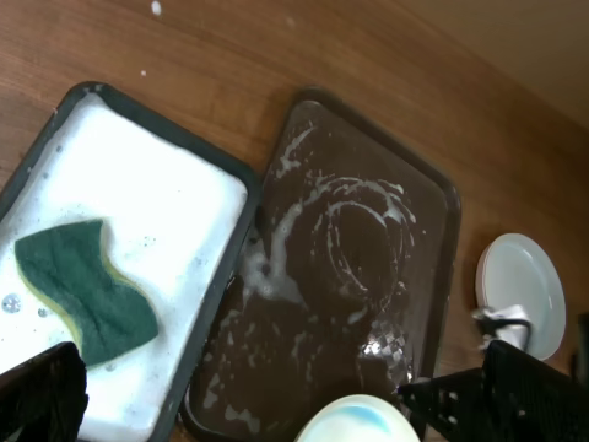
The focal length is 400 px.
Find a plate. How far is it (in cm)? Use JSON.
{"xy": [517, 280], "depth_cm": 59.2}
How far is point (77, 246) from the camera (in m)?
0.305
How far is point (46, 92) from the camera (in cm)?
35.0
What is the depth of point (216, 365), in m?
0.366
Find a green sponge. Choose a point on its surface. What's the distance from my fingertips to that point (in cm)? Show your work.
Where the fingertips would meet: pixel (281, 363), depth ≈ 9.5 cm
Green sponge: pixel (71, 278), depth ≈ 29.9 cm
Ahead = object depth - fingertip depth = 29.9 - 9.5 = 20.4 cm
Right of the fingertips ≈ -16.0 cm
Down from the fingertips ≈ 0.9 cm
Distance = √(ahead² + right² + down²) = √(20.4² + (-16.0)² + 0.9²) = 25.9 cm
